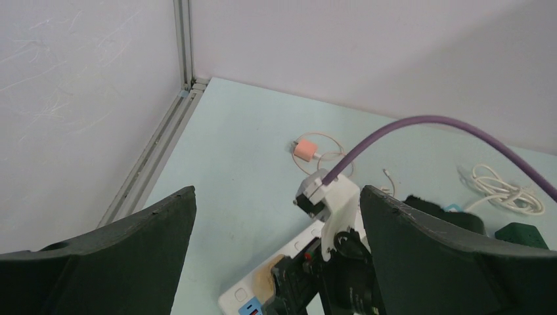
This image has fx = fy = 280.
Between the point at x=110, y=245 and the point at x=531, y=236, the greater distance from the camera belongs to the point at x=531, y=236.
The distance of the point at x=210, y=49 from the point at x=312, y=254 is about 655 mm.
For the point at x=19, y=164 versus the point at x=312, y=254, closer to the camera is the point at x=312, y=254.
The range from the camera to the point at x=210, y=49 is 750 mm.
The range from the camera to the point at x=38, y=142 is 350 mm.
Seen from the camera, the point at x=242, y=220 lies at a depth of 532 mm.
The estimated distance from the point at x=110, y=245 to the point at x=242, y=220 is 466 mm.
